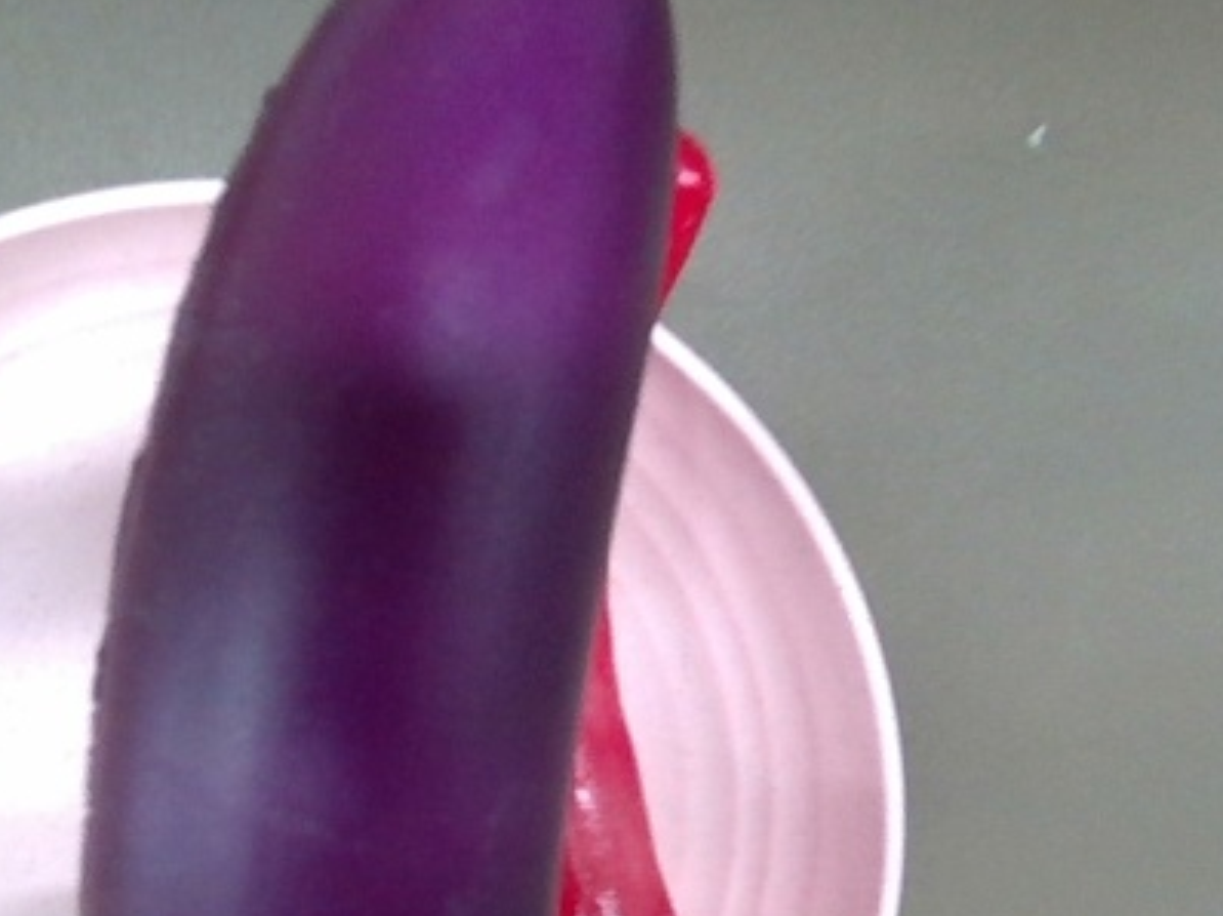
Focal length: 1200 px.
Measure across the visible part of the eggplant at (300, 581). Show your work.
True size ~ 3.2 cm
Endpoints: (116, 556), (593, 623)
Apparent size = sqrt((593 - 116)**2 + (623 - 556)**2) = 482 px
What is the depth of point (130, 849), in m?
0.07
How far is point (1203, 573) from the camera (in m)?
0.22
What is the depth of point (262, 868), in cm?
7.1
